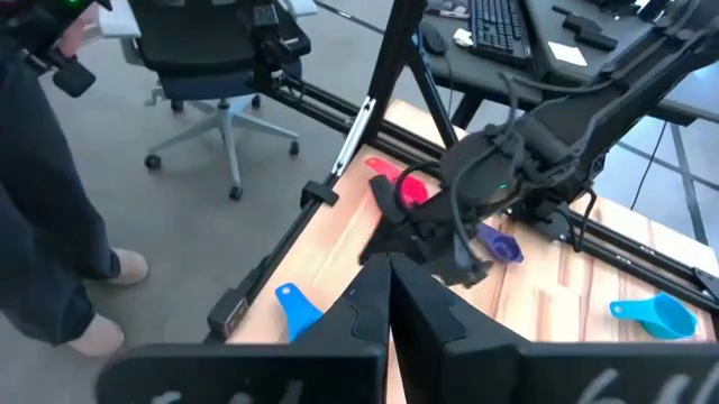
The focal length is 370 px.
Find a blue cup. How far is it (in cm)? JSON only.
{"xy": [667, 320], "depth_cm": 60.4}
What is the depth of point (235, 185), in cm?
155.1
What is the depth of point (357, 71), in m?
2.38
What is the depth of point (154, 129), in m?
1.69
